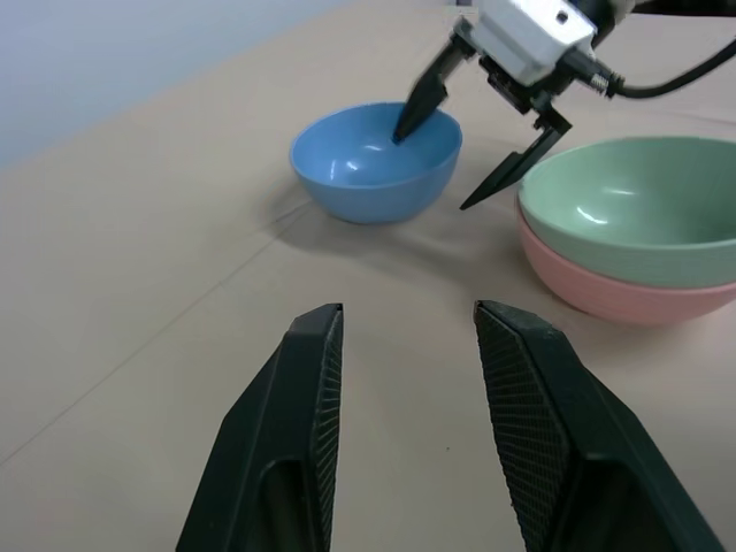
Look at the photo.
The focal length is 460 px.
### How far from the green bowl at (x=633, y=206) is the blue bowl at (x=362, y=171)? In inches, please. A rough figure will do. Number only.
8

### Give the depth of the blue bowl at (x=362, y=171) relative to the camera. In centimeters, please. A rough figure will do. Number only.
39

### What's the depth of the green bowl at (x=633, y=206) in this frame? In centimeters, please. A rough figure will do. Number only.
30

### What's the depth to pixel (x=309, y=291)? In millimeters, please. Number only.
313

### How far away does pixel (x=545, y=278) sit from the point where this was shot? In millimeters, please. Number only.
255

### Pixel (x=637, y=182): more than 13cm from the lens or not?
Yes

